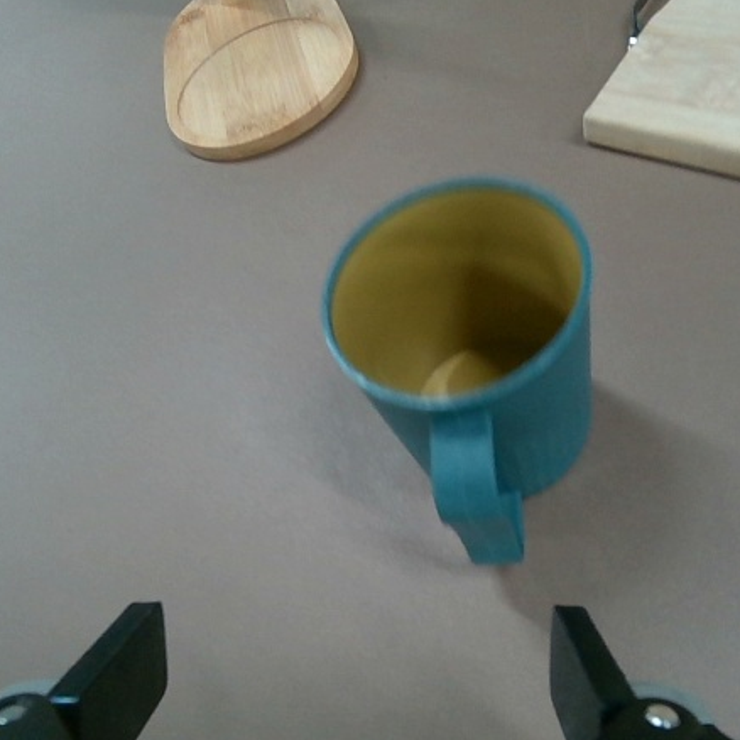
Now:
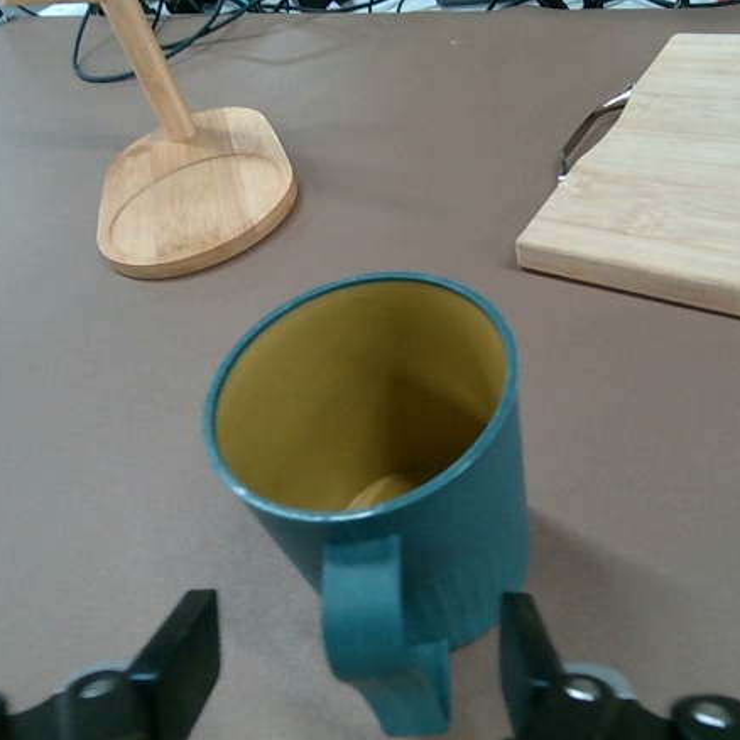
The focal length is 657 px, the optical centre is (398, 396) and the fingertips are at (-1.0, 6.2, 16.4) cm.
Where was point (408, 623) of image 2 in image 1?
[498, 482]
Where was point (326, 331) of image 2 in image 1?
[416, 235]
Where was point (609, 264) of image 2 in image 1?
[676, 140]
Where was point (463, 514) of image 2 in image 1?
[543, 398]
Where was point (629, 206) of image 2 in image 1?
[701, 74]
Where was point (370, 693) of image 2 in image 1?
[464, 533]
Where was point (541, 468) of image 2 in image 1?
[603, 345]
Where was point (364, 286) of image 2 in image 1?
[449, 194]
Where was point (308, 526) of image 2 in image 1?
[420, 412]
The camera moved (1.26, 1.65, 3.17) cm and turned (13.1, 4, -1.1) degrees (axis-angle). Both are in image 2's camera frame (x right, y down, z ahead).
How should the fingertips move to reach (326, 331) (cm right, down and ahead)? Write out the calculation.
In image 1: (416, 235)
Lens distortion: small
Without the rotation = (416, 235) rotated by (-13.1, -4, 1.1) degrees = (372, 388)
Disparity in y = 388 − 331 = 57 px
Pixels from centre = 388 − 396 = -8 px
Depth = (focal length × move down − pixels from centre × move ahead) / disparity = (657 × 1.65 − (-8) × 3.17) / 57 = (1084.05 − (-25.36)) / 57 = 1109.41 / 57 = 19.5 cm
Right of the camera = (x − centre x) × depth / focal length = (326 − 398) × 19.5 / 657 = -2.1 cm
Down from the camera = (y − centre y) × depth / focal length = (331 − 396) × 19.5 / 657 = -1.9 cm
Offset = (right, down, depth) − fingertips = (-2.1, -1.9, 19.5) − (-1.0, 6.2, 16.4) = (-1.1, -8.1, 3.1) cm
Between the fingers? no
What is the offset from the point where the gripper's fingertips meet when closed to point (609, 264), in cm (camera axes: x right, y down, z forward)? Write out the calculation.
In image 1: (676, 140)
Lens distortion: small
Without the rotation = (676, 140) rotated by (-13.1, -4, 1.1) degrees = (612, 310)
Disparity in y = 310 − 264 = 46 px
Pixels from centre = 310 − 396 = -86 px
Depth = (focal length × move down − pixels from centre × move ahead) / disparity = (657 × 1.65 − (-86) × 3.17) / 46 = (1084.05 − (-272.62)) / 46 = 1356.67 / 46 = 29.5 cm
Right of the camera = (x − centre x) × depth / focal length = (609 − 398) × 29.5 / 657 = 9.5 cm
Down from the camera = (y − centre y) × depth / focal length = (264 − 396) × 29.5 / 657 = -5.9 cm
Offset = (right, down, depth) − fingertips = (9.5, -5.9, 29.5) − (-1.0, 6.2, 16.4) = (10.5, -12.1, 13.1) cm
Between the fingers? no
